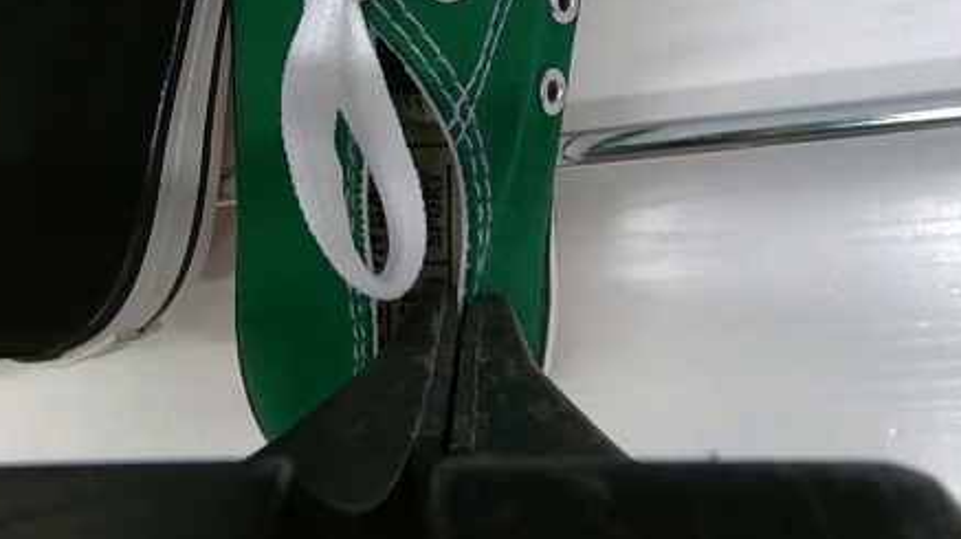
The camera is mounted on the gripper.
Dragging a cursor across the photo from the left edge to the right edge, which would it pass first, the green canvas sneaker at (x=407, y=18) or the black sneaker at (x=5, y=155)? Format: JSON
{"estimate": "the black sneaker"}
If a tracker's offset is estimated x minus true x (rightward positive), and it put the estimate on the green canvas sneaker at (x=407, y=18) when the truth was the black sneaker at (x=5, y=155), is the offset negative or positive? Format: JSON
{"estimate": "positive"}
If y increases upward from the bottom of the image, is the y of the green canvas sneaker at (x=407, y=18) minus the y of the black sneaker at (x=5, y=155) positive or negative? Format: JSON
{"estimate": "positive"}
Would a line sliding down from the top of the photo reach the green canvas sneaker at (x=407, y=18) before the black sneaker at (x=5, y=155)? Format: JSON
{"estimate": "yes"}
